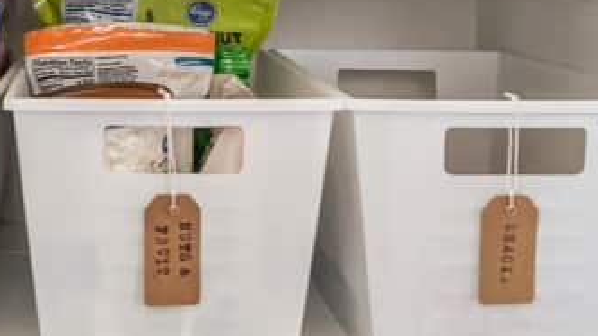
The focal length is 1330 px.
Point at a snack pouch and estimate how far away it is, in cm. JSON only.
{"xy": [164, 4], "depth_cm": 104.2}
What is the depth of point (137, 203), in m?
0.810
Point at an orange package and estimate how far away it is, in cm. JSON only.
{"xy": [121, 60], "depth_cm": 85.1}
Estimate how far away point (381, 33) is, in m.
1.158
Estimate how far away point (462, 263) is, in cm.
82.2
